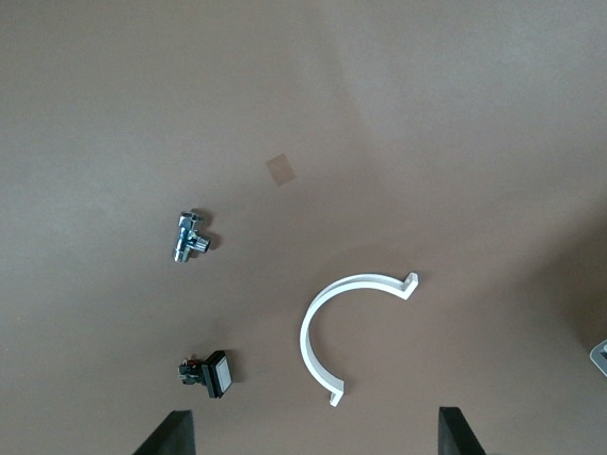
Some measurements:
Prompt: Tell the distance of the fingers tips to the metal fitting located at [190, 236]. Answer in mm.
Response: 353 millimeters.

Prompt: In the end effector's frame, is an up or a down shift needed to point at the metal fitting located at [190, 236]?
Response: Up.

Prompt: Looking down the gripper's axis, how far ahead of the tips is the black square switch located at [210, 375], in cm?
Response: 32.7 centimeters.

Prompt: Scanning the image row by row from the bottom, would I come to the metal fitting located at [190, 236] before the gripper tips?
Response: No.

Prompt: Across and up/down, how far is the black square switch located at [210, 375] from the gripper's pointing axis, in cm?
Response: 15.3 centimeters left, 10.7 centimeters down.

